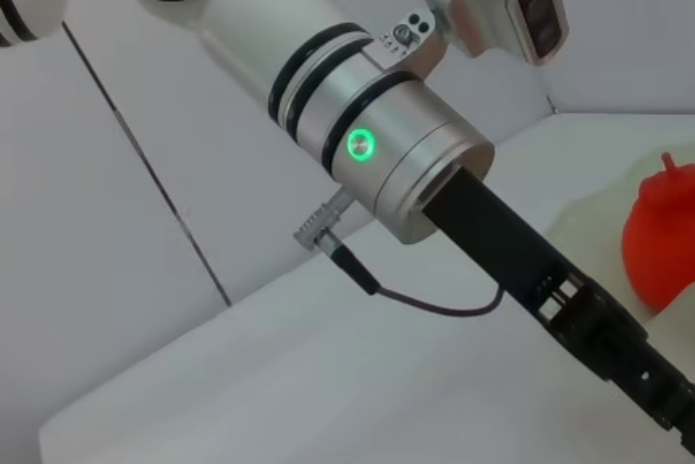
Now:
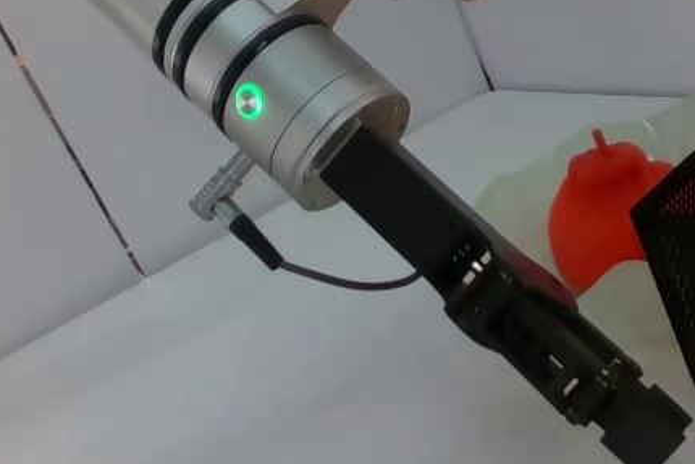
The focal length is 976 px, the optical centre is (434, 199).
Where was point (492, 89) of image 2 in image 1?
[555, 112]
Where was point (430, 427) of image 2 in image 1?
[518, 442]
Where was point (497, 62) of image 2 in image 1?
[560, 87]
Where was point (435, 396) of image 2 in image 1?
[521, 412]
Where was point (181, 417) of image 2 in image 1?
[279, 437]
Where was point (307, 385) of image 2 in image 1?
[397, 404]
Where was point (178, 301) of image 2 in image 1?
[265, 327]
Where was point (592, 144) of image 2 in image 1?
[661, 167]
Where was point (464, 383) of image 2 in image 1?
[548, 400]
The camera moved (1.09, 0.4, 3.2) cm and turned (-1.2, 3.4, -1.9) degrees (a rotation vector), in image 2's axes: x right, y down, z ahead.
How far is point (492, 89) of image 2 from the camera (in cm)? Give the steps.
Same point in image 1: (555, 112)
Lens distortion: small
Corrected for the turn = (555, 112) rotated by (1.2, -3.4, 1.9) degrees = (500, 95)
Disparity in x = 500 - 492 = 8 px, too small to triangulate
Depth by eye ~ 105.3 cm
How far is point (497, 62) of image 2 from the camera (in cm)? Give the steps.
Same point in image 1: (560, 87)
Lens distortion: small
Corrected for the turn = (560, 87) rotated by (1.2, -3.4, 1.9) degrees = (506, 70)
Disparity in x = 506 - 497 = 9 px, too small to triangulate
Depth by eye ~ 101.0 cm
